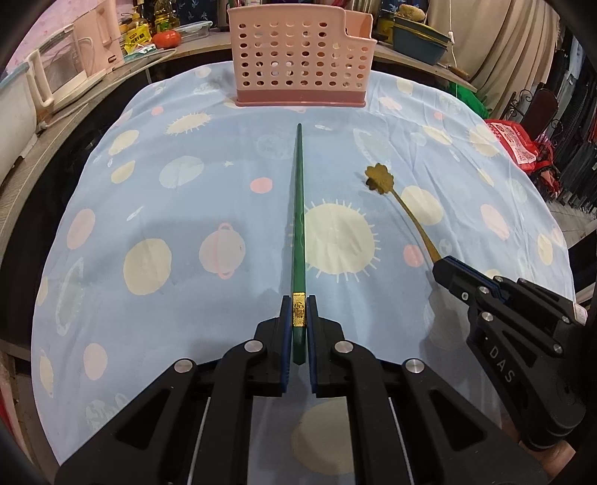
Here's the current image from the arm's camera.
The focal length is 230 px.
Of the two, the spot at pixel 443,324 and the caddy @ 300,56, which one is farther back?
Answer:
The caddy @ 300,56.
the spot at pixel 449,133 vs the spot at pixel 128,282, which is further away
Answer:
The spot at pixel 449,133.
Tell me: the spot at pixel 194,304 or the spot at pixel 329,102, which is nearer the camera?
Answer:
The spot at pixel 194,304.
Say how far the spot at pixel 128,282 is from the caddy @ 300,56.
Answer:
Approximately 29.9 cm.
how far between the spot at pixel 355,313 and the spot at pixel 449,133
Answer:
Approximately 32.2 cm.
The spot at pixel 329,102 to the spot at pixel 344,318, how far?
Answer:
Approximately 27.4 cm.
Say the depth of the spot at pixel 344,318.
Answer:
Approximately 13.9 cm.
